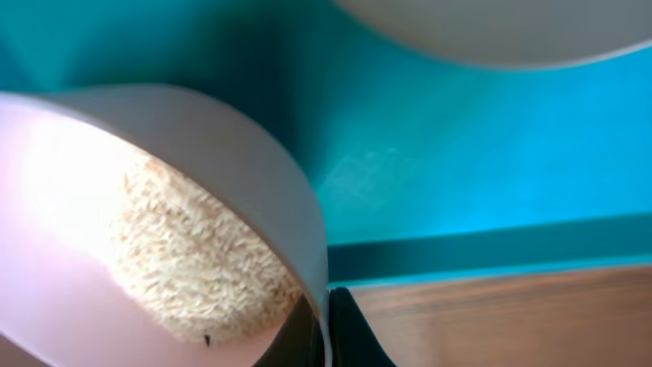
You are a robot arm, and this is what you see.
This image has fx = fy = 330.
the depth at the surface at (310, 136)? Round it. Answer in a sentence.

Seen from the camera, the surface at (310, 136) lies at a depth of 13 cm.

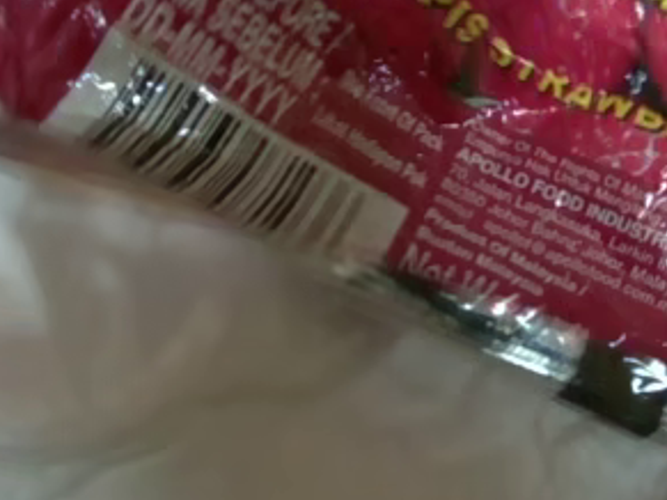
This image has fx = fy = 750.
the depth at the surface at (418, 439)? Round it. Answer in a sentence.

Seen from the camera, the surface at (418, 439) lies at a depth of 9 cm.

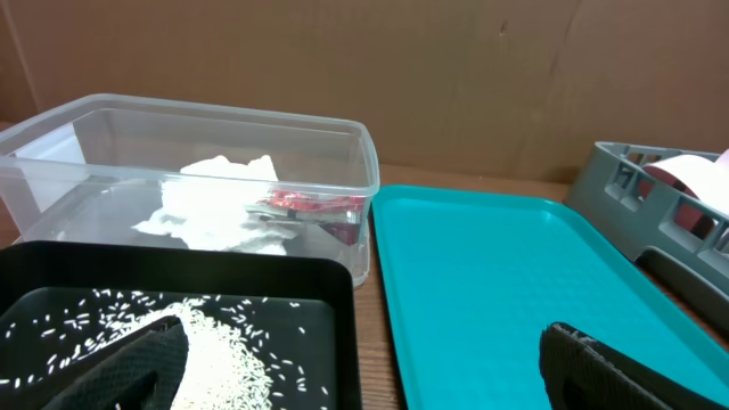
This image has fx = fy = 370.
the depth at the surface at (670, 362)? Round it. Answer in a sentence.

Seen from the camera, the surface at (670, 362) lies at a depth of 33 cm.

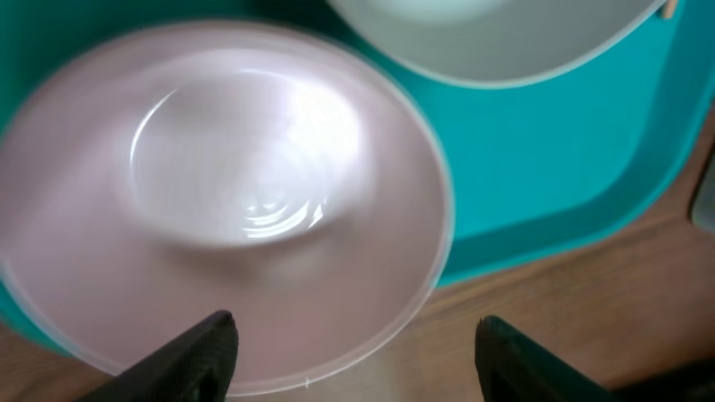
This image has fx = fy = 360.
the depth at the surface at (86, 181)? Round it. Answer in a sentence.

Seen from the camera, the surface at (86, 181) lies at a depth of 12 cm.

